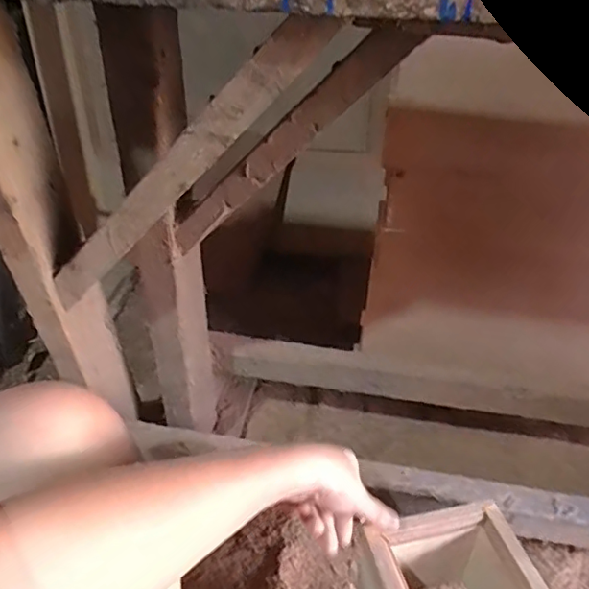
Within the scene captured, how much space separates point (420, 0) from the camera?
0.33 meters

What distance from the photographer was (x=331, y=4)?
34.2cm

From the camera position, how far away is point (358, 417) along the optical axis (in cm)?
96.8

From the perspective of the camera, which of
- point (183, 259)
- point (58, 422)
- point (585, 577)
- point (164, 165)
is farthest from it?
point (585, 577)

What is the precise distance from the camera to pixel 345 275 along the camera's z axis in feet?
3.88

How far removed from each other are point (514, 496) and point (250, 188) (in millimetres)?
457

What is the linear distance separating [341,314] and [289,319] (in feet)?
0.40

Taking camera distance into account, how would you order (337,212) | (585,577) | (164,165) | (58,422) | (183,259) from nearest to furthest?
1. (58,422)
2. (164,165)
3. (183,259)
4. (585,577)
5. (337,212)

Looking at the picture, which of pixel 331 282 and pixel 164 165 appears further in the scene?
pixel 331 282

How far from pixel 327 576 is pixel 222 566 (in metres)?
0.15

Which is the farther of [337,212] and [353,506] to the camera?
[337,212]

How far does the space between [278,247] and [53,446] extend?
0.73m

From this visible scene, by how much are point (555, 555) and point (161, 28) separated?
0.82m

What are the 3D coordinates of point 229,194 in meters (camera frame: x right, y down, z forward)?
(-0.068, -0.105, 0.567)

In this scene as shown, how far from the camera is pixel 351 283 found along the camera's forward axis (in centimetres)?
119.1

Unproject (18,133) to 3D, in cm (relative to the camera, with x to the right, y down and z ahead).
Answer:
(-25.4, -14.8, 49.9)

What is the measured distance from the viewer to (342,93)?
47.1cm

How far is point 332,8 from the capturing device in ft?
1.13

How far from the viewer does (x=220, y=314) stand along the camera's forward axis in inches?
42.73

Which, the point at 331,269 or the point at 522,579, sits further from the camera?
the point at 331,269

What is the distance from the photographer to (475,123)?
68.8cm

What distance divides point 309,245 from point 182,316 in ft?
1.57

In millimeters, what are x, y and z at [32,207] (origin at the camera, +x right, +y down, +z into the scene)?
(-253, -84, 523)
